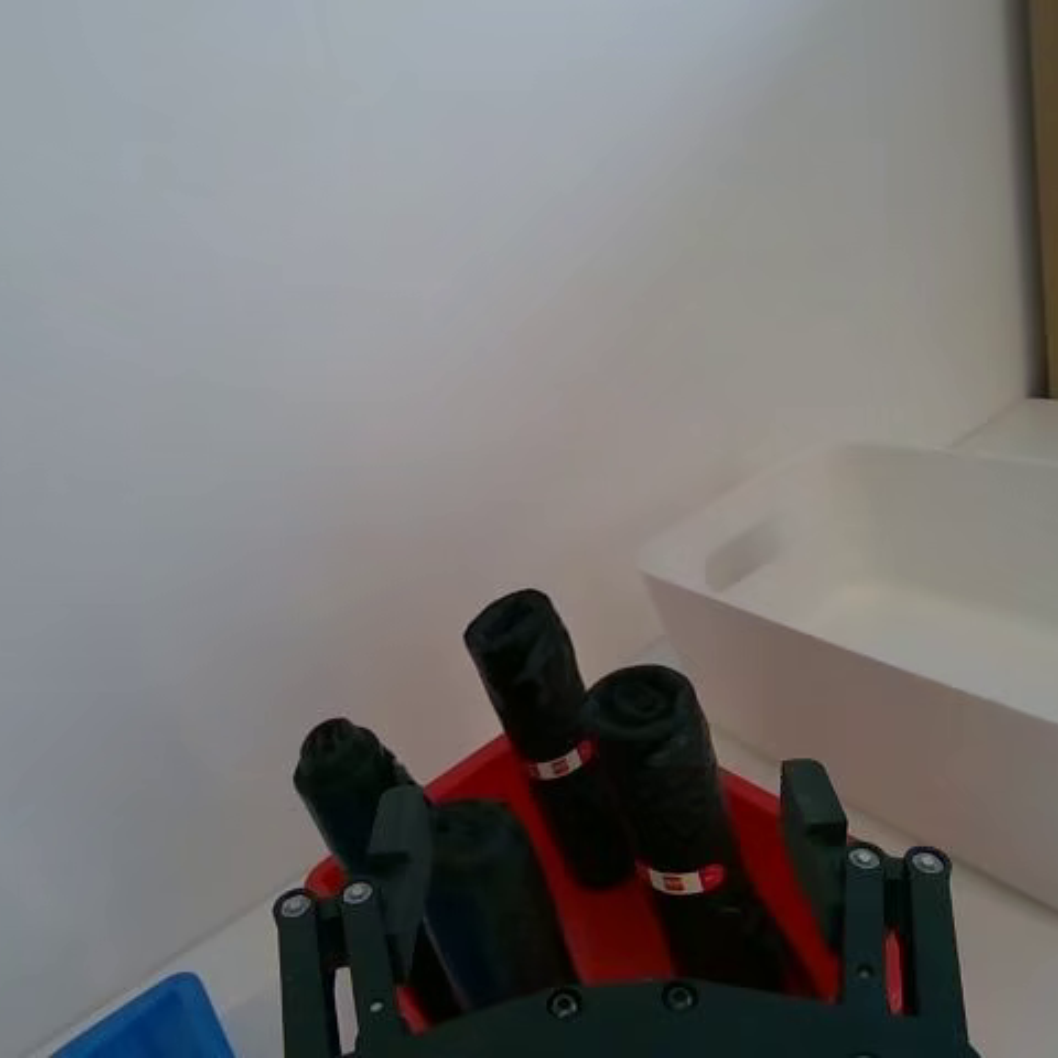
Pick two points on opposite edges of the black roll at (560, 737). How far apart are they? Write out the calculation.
Real size: about 15.0 cm
Endpoints: (500, 600), (623, 879)
Apparent size = sqrt((623 - 500)^2 + (879 - 600)^2) = 305 px
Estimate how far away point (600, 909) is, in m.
0.420
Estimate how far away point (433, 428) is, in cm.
52.0
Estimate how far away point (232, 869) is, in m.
0.479
